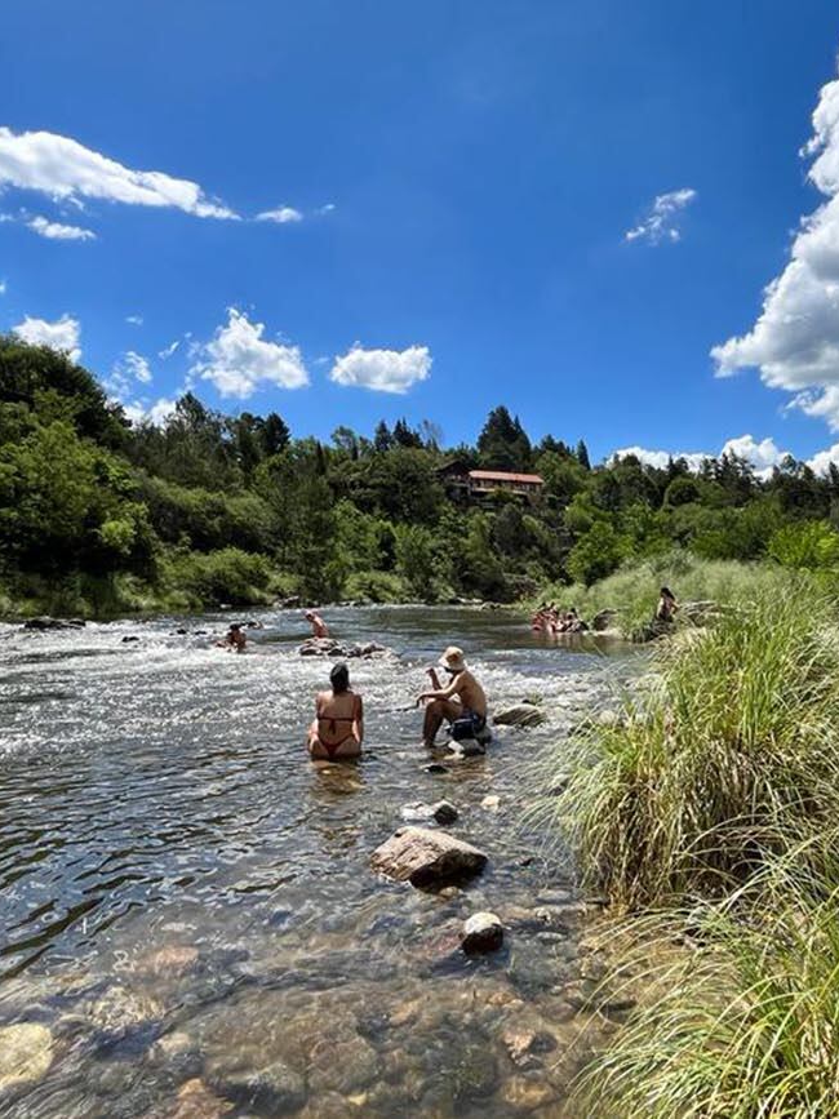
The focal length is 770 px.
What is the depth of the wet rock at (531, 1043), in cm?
366.8
